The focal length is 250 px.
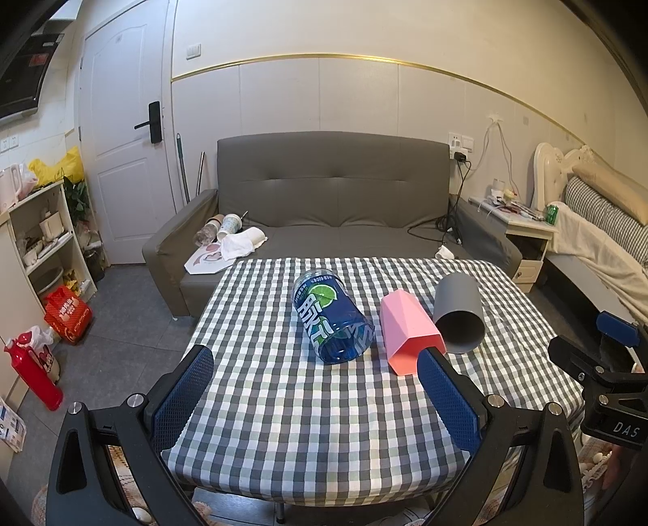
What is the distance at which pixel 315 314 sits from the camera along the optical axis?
264 millimetres

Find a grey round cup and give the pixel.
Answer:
(460, 312)

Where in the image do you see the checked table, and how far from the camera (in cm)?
[284, 405], 22.6 cm

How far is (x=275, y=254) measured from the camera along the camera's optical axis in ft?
3.00

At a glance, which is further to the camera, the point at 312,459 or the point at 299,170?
the point at 299,170

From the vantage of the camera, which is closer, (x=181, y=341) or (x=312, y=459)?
(x=312, y=459)

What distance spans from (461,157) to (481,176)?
0.792 ft

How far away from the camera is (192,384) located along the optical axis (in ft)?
0.28

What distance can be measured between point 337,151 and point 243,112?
20.65 inches

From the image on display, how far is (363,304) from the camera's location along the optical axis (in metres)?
0.36

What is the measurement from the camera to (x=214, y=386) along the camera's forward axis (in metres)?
0.24

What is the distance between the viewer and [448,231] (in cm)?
108.1

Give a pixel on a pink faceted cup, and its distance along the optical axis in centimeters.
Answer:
(409,332), 23.2 centimeters

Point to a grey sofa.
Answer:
(332, 215)

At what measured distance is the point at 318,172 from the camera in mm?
1073

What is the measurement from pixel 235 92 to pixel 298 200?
2.196ft

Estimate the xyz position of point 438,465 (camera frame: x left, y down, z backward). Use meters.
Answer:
(-0.111, 0.172, -0.158)

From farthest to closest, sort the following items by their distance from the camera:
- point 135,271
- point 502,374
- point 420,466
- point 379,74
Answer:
point 135,271 → point 379,74 → point 502,374 → point 420,466

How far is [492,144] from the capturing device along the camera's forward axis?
1.02 m

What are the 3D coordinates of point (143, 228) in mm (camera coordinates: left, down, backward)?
(1126, -323, -1330)

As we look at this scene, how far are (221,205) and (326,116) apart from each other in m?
0.68

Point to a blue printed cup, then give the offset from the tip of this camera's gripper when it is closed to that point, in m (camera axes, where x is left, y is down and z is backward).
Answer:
(330, 316), offset (-0.015, 0.005, -0.122)
